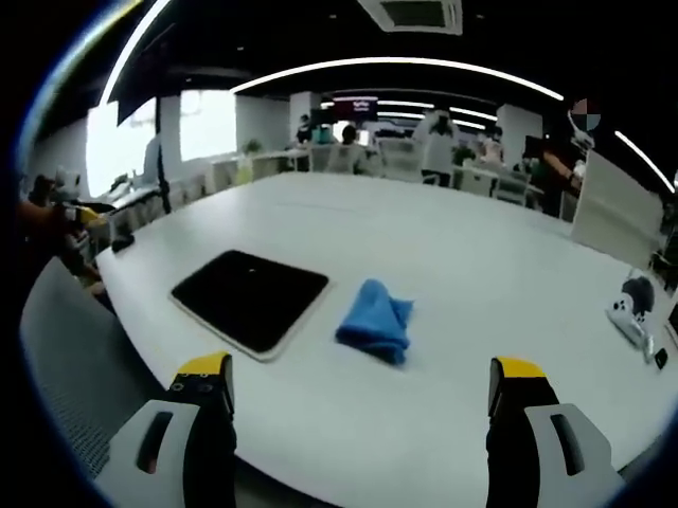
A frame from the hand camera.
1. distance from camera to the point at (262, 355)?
Somewhere near 20.5 cm.
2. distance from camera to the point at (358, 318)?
Somewhere near 23.4 cm.
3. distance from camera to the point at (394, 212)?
Somewhere near 62.5 cm.
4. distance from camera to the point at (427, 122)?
Somewhere near 201.8 cm.
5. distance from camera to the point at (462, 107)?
Somewhere near 427.6 cm.
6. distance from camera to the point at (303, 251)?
Somewhere near 40.9 cm.
